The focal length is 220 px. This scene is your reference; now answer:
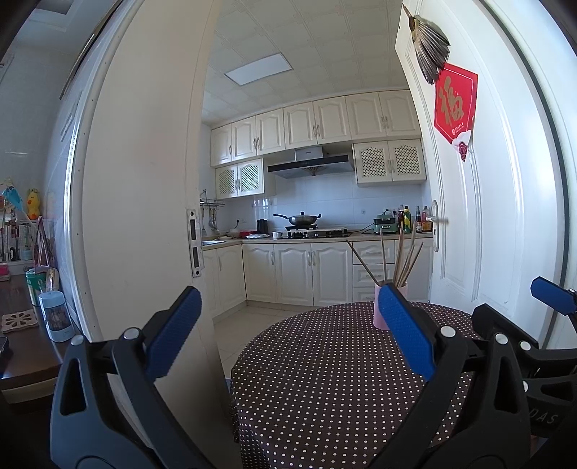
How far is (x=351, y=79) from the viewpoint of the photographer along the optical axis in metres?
1.762

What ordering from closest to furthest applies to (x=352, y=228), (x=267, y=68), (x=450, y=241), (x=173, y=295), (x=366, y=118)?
(x=173, y=295)
(x=450, y=241)
(x=267, y=68)
(x=366, y=118)
(x=352, y=228)

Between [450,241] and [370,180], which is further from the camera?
[370,180]

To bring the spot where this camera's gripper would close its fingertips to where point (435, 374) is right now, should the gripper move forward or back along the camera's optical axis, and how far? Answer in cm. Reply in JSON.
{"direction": "back", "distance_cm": 8.5}

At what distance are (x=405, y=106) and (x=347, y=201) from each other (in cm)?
121.2

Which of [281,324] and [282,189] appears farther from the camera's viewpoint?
[282,189]

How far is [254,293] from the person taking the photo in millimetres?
2335

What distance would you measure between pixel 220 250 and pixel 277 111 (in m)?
1.633

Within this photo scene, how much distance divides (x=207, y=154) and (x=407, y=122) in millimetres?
2356

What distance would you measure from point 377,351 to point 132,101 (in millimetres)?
638

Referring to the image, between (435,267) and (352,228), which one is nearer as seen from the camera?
(435,267)

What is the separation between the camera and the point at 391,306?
94 mm

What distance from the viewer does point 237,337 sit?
1.599 metres

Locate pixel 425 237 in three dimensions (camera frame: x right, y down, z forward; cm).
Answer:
(115.1, 12.7, 166.7)

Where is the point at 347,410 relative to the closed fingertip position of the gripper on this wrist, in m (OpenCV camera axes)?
(0.079, 0.225, 0.089)

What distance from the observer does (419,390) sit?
8.62 inches

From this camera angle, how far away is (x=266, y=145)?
2.383 metres

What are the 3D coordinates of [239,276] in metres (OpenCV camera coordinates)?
(-0.541, 0.566, 2.285)

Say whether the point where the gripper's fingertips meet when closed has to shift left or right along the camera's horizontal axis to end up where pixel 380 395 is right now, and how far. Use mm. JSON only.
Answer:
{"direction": "right", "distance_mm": 132}

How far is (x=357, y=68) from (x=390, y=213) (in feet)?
4.858

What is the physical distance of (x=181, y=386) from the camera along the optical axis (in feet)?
1.066

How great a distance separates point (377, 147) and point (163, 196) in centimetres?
211.9

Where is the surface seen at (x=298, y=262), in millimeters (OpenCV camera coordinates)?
(73, 380, 2126)

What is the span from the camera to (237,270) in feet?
7.422

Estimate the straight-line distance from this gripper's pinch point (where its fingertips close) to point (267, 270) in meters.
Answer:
2.193

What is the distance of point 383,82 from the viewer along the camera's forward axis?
1755mm

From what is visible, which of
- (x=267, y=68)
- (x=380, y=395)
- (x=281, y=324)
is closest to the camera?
(x=380, y=395)
